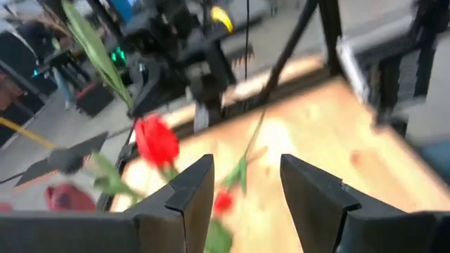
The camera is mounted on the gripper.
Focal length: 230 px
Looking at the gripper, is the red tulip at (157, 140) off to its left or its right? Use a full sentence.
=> The side of the gripper that the red tulip at (157, 140) is on is the left.
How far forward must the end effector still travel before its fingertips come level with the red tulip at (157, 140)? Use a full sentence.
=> For the fingertips to be even with the red tulip at (157, 140), the arm must advance 9.2 centimeters.
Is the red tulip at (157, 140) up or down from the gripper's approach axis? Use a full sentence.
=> To aim directly at the red tulip at (157, 140), the end effector must shift, in its own frame, down.
